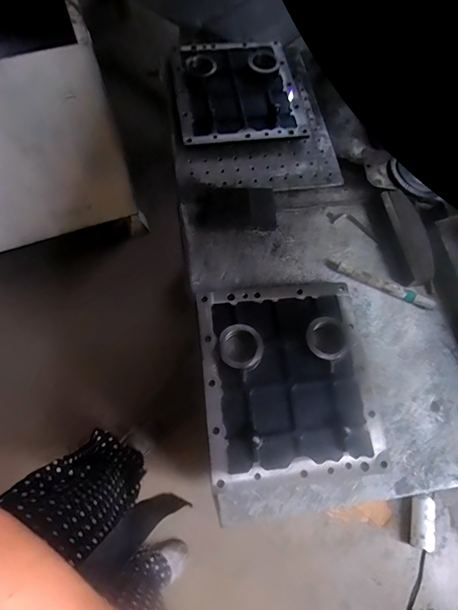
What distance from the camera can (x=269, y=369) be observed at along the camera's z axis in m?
0.497

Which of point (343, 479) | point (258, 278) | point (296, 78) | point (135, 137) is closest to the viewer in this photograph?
point (343, 479)

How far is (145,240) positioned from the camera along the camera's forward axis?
4.742ft

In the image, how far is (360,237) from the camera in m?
0.594

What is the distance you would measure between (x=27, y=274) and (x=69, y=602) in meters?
1.370

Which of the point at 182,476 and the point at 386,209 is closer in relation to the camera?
the point at 386,209

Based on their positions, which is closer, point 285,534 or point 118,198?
point 285,534

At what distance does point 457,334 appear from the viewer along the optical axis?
20.82 inches

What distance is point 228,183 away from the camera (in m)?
0.627

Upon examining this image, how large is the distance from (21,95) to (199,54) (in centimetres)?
44.4

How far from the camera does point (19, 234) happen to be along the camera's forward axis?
1.270m

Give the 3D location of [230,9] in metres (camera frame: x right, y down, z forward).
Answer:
(0.005, -1.075, 1.406)

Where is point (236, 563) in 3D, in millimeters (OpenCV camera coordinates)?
(23, 739, 1105)

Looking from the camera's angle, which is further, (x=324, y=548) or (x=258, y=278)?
(x=324, y=548)

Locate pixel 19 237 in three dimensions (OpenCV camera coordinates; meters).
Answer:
(-0.691, -0.224, 1.280)

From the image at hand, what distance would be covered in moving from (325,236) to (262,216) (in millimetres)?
103

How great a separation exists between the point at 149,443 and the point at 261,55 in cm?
101.6

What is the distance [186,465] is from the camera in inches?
46.72

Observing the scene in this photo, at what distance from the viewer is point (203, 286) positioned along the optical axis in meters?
0.550

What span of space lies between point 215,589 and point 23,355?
3.430 ft

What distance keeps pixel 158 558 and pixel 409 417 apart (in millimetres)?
770

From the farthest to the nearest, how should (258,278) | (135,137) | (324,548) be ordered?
(135,137), (324,548), (258,278)

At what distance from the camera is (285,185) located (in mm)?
631
